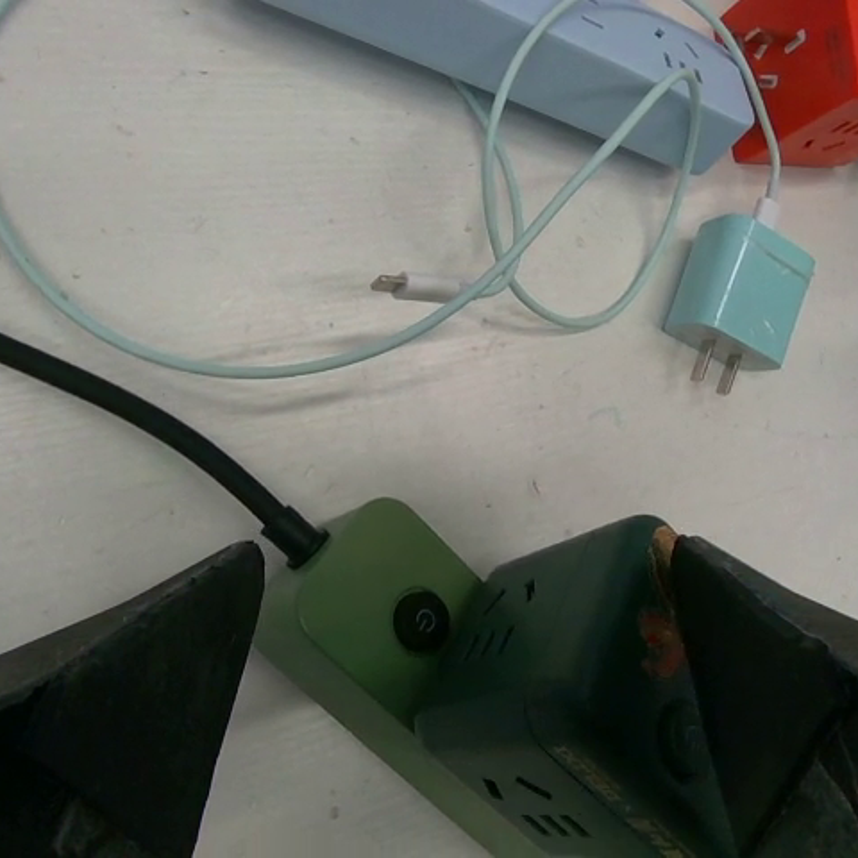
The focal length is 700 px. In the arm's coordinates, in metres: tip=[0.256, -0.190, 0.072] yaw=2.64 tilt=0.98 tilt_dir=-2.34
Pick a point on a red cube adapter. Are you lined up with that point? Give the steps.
Red cube adapter: at (855, 72)
Where the gripper would land, going straight down: (420, 540)
Offset right in the image ≈ 0.138 m
Offset up in the image ≈ 0.150 m
Image right, in the arm's axes = (cos(yaw), sin(yaw)) = (cos(2.64), sin(2.64)) = (-0.877, 0.481)
Image up, in the arm's axes = (-sin(yaw), cos(yaw)) = (-0.481, -0.877)
Move = offset right · image right + offset up · image up = 0.138 · (-0.877, 0.481) + 0.150 · (-0.481, -0.877) = (-0.193, -0.065) m
Target = tip + move = (0.256, -0.190) + (-0.193, -0.065) = (0.063, -0.255) m
Length of the move = √((-0.193)² + (-0.065)²) = 0.204 m
Lined up (within 0.02 m)? 0.204 ≥ 0.02, so no
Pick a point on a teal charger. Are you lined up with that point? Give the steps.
Teal charger: at (748, 277)
Where the gripper would land, going straight down: (420, 540)
Offset right in the image ≈ 0.116 m
Offset up in the image ≈ 0.086 m
Image right, in the arm's axes = (cos(yaw), sin(yaw)) = (cos(2.64), sin(2.64)) = (-0.877, 0.481)
Image up, in the arm's axes = (-sin(yaw), cos(yaw)) = (-0.481, -0.877)
Move = offset right · image right + offset up · image up = 0.116 · (-0.877, 0.481) + 0.086 · (-0.481, -0.877) = (-0.143, -0.020) m
Target = tip + move = (0.256, -0.190) + (-0.143, -0.020) = (0.113, -0.210) m
Length of the move = √((-0.143)² + (-0.020)²) = 0.144 m
Lined up (within 0.02 m)? 0.144 ≥ 0.02, so no
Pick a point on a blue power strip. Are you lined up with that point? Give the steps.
Blue power strip: at (608, 49)
Where the gripper would land, going straight down: (420, 540)
Offset right in the image ≈ 0.054 m
Offset up in the image ≈ 0.146 m
Image right, in the arm's axes = (cos(yaw), sin(yaw)) = (cos(2.64), sin(2.64)) = (-0.877, 0.481)
Image up, in the arm's axes = (-sin(yaw), cos(yaw)) = (-0.481, -0.877)
Move = offset right · image right + offset up · image up = 0.054 · (-0.877, 0.481) + 0.146 · (-0.481, -0.877) = (-0.118, -0.102) m
Target = tip + move = (0.256, -0.190) + (-0.118, -0.102) = (0.138, -0.292) m
Length of the move = √((-0.118)² + (-0.102)²) = 0.156 m
Lined up (within 0.02 m)? 0.156 ≥ 0.02, so no
